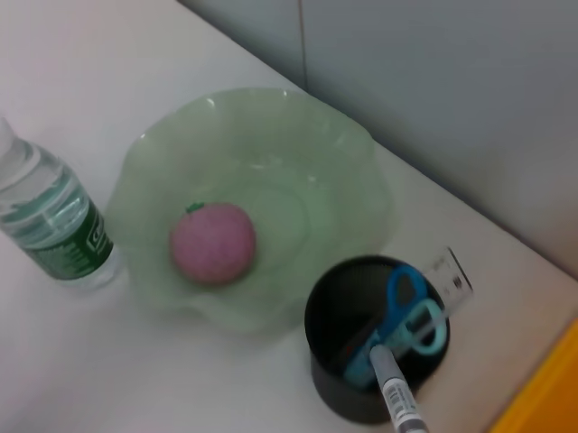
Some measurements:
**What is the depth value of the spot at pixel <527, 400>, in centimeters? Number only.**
37.8

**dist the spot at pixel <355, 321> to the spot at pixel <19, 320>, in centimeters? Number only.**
26.6

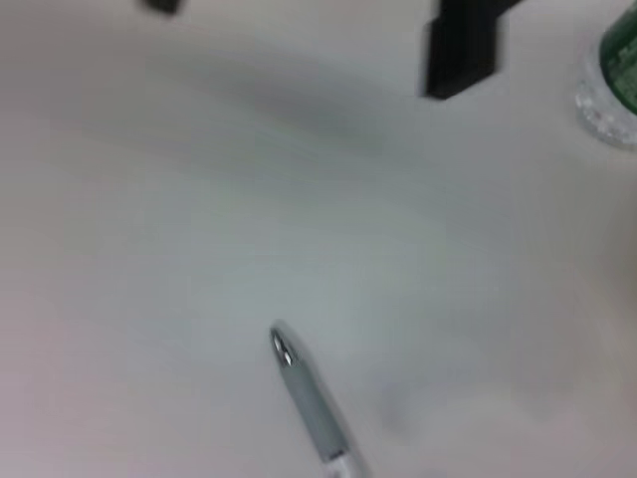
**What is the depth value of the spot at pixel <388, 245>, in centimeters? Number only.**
26.7

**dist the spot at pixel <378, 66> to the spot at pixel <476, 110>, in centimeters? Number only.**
5.2

